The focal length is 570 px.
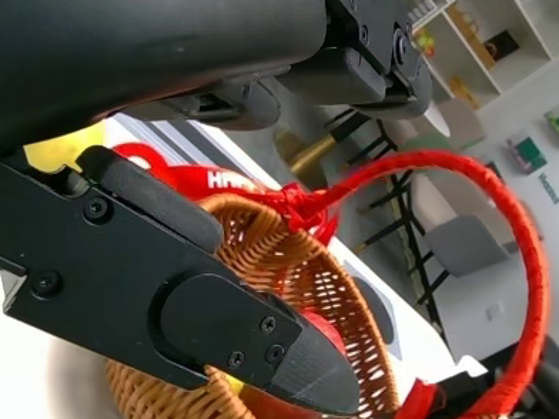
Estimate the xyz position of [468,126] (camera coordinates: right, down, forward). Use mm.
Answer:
(1193, -527, 3481)

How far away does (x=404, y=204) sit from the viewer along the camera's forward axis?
10.694ft

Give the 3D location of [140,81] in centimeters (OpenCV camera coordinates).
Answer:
(-1.7, -1.6, 7.2)

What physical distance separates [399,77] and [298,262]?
0.851ft

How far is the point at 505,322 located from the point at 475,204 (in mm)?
701

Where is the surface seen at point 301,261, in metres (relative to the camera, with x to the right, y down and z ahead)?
(0.016, 0.036, 0.391)

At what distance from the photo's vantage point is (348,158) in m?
3.513

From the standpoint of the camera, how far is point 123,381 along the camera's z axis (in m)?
0.267

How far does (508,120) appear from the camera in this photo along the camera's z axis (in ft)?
11.735

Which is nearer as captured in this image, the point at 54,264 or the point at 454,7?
the point at 54,264

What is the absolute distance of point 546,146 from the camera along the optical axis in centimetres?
323.6

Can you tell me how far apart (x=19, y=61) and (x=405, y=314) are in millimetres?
670

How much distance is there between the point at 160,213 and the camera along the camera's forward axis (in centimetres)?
10.3

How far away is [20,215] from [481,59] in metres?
4.156

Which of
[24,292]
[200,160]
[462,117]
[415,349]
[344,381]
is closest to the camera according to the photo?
[24,292]

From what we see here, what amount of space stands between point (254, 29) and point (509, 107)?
154.35 inches

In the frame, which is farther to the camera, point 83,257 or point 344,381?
point 344,381

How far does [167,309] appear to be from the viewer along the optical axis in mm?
96

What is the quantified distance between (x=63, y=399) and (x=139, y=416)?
47mm

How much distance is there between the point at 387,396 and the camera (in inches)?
14.02

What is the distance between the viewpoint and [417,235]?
3207 mm

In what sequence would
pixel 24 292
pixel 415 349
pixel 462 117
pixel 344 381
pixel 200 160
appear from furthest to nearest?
pixel 462 117 > pixel 415 349 > pixel 200 160 > pixel 344 381 > pixel 24 292

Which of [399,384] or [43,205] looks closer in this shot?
[43,205]
